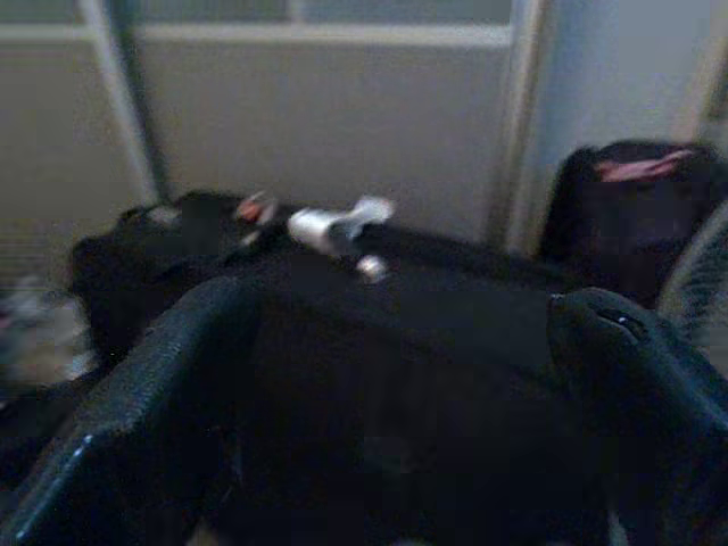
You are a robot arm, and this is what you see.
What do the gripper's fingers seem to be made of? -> Dark plastic or rubber
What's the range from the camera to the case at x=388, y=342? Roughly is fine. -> 420 millimetres.
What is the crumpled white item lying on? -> A large black object
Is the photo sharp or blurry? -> Blurry
